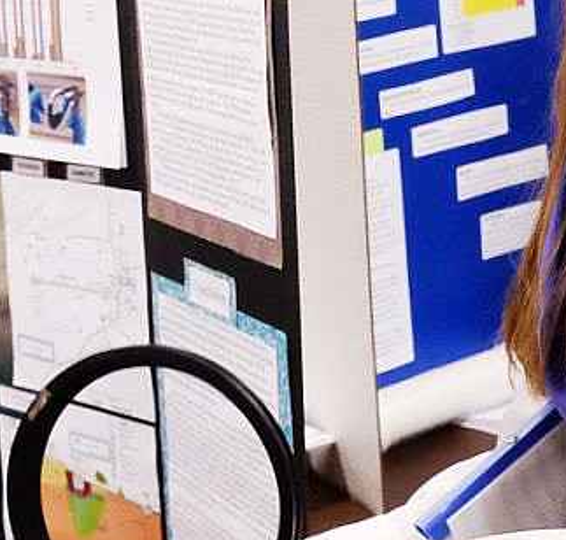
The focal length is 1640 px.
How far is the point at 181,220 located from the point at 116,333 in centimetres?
25

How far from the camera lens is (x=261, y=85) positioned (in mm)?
1562

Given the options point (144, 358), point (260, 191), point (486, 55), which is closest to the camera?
point (144, 358)

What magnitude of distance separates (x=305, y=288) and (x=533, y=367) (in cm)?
81

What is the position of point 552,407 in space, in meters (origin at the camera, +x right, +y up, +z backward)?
(0.21, -0.11, -1.30)

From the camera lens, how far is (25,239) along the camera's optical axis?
2063 millimetres

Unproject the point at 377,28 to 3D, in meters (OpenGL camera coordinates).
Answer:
(0.13, 0.32, -2.18)

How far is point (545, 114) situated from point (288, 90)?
37.5 inches

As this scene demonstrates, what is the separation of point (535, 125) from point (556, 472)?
118cm

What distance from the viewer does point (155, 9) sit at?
1.77 m

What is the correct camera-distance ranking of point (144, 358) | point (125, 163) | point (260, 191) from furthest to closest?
point (125, 163), point (260, 191), point (144, 358)

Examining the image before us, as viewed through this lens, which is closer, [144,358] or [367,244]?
[144,358]

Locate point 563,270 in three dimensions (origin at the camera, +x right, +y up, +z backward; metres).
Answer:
(0.22, 0.00, -1.27)

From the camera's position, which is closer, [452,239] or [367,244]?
[367,244]

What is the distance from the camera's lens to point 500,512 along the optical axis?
4.13 ft

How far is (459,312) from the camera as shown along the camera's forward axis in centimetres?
236

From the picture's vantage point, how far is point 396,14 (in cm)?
220

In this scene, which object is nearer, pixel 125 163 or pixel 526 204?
pixel 125 163

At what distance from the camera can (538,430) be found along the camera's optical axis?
1.30m

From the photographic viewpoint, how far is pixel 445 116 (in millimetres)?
2282

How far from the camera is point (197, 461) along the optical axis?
1.84m

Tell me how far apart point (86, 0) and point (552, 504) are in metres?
0.88

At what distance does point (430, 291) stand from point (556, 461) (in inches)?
40.4
